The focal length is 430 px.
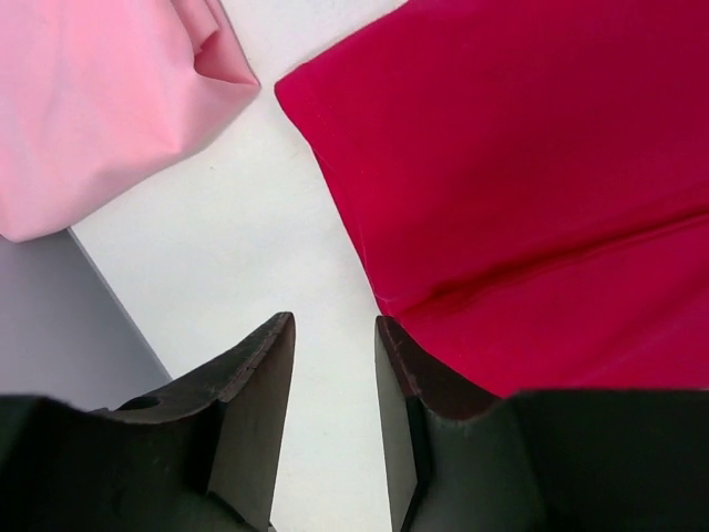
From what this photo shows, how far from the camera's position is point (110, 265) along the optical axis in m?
0.326

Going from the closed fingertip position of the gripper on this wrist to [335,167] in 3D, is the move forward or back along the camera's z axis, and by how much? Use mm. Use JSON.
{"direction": "forward", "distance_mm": 75}

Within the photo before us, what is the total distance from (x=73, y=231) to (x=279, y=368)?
27.9 cm

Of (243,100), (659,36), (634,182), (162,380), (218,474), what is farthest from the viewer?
(162,380)

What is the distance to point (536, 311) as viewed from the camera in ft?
0.717

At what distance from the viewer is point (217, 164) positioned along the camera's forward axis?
259mm

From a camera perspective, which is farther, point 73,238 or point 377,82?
point 73,238

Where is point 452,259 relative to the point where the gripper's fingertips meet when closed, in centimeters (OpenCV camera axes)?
(5.9, -2.4, 7.5)

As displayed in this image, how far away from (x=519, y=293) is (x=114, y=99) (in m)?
0.241

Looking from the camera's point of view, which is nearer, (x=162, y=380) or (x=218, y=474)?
(x=218, y=474)

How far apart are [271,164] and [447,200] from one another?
10.2 cm

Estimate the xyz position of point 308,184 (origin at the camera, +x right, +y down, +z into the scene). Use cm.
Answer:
(-2.3, -5.0, 24.6)

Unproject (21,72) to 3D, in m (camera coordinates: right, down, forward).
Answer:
(-0.195, -0.119, 0.254)

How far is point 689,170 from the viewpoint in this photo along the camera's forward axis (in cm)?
17.5

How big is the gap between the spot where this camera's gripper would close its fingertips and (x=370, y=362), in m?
0.141

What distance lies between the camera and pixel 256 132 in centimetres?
24.3

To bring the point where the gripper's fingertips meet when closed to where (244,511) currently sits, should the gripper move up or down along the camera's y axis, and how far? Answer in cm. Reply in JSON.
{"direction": "down", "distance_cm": 3.1}

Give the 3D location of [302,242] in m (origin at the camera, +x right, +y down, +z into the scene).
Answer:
(-0.028, -0.019, 0.263)

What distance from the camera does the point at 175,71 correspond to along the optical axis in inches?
7.89

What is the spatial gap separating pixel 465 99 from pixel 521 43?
0.030 metres

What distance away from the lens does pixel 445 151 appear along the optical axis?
204mm

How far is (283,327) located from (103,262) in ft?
0.843

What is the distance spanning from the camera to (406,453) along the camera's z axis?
0.075 metres

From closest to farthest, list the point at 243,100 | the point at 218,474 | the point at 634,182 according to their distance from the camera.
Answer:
1. the point at 218,474
2. the point at 634,182
3. the point at 243,100

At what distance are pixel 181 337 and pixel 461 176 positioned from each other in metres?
0.243

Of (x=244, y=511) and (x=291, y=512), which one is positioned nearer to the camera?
(x=244, y=511)

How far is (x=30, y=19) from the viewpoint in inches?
9.35
